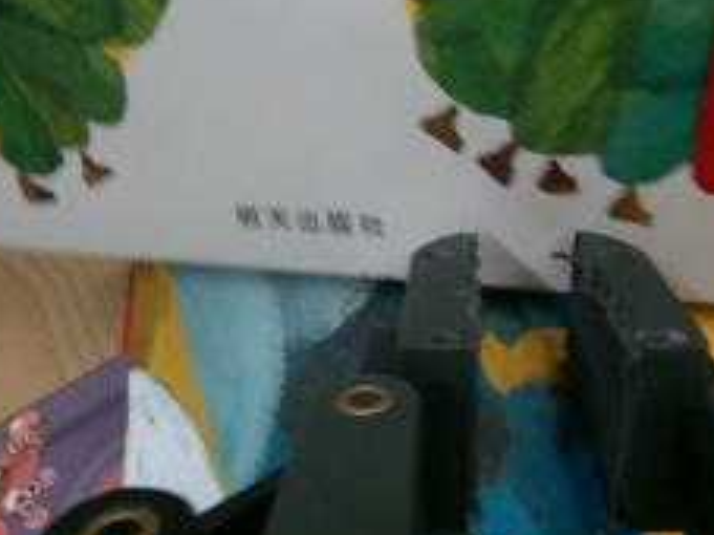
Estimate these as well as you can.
| the point at (x=517, y=67) camera depth | 8.1 cm |
| estimated depth of the caterpillar cover at (x=275, y=77) | 10.4 cm |
| distance camera to the point at (x=290, y=313) | 12.5 cm |
| camera-to-point at (x=633, y=470) distance | 7.0 cm |
| viewer distance to the point at (x=350, y=262) | 11.7 cm |
